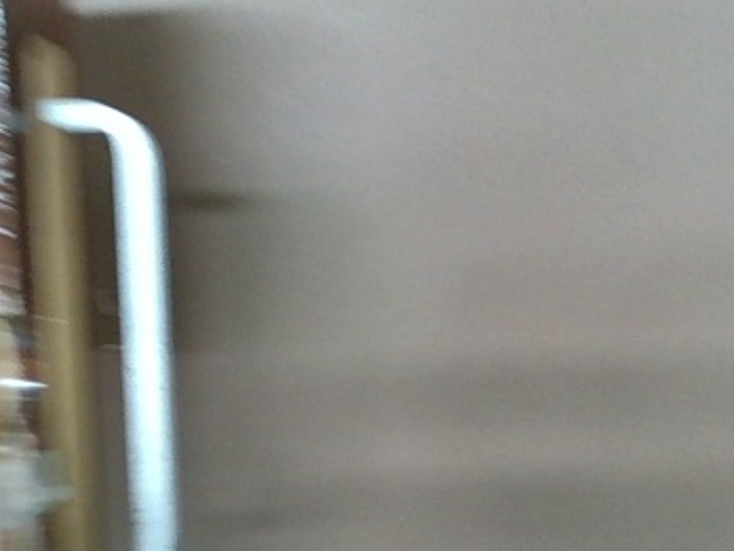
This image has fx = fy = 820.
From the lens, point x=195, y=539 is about 17 inches away.
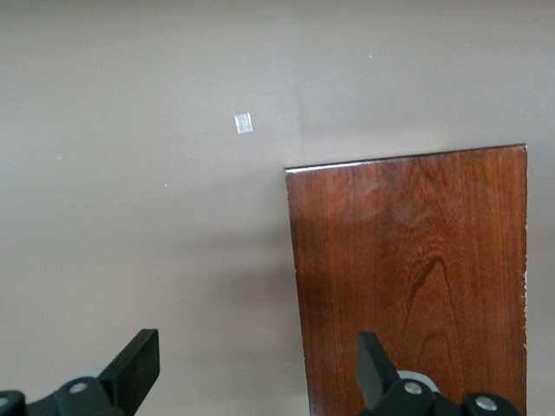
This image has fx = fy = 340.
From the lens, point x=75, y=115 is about 21 inches away.
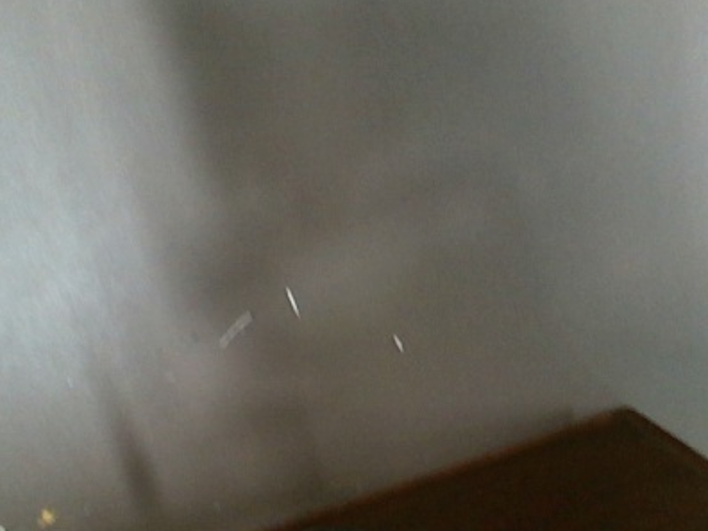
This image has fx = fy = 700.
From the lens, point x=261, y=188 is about 10 inches away.
